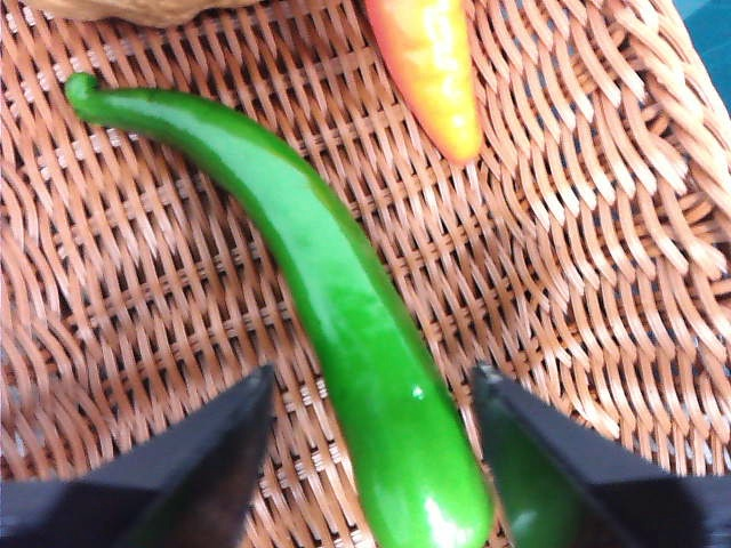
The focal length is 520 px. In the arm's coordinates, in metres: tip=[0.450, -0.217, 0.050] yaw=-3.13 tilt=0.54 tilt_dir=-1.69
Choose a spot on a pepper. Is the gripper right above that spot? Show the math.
Pepper: at (332, 298)
Where the gripper would land: (373, 379)
Error right in the picture ≈ -0.010 m
Error up in the picture ≈ 0.020 m
Picture right, in the arm's axes = (cos(yaw), sin(yaw)) = (cos(-3.13), sin(-3.13)) = (-1.000, -0.012)
Picture up, in the arm's axes = (-sin(yaw), cos(yaw)) = (0.012, -1.000)
Move = error right × picture right + error up × picture up = -0.010 × (-1.000, -0.012) + 0.020 × (0.012, -1.000) = (0.010, -0.020) m
Goal = tip + move = (0.450, -0.217) + (0.010, -0.020) = (0.460, -0.237) m
Distance to move = √(0.010² + (-0.020)²) = 0.022 m
Lined up (within 0.02 m)? 0.022 ≥ 0.02, so no
